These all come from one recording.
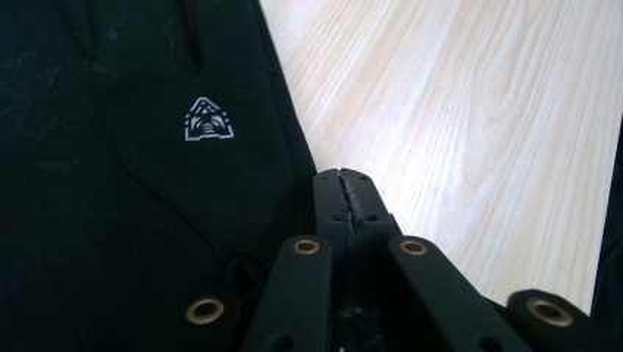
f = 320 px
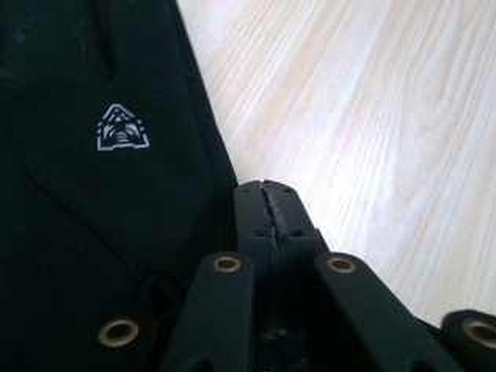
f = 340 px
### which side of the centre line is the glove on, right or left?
left

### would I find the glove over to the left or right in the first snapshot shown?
left

